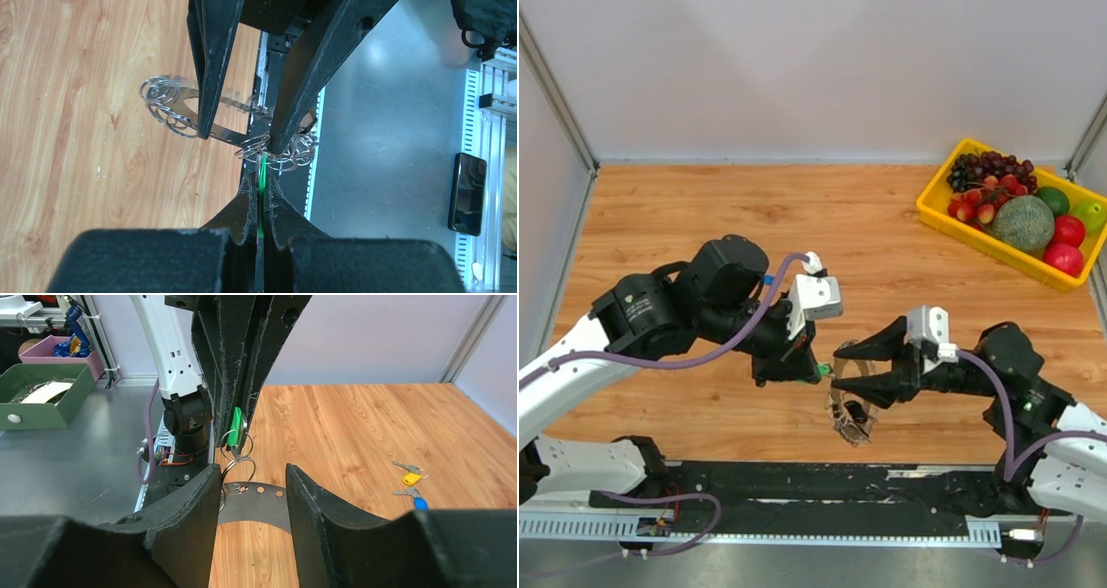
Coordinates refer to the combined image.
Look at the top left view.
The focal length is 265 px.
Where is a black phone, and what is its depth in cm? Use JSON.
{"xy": [466, 193], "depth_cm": 54.5}
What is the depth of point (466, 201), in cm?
54.3
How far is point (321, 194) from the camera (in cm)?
47.0
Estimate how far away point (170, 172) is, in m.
0.410
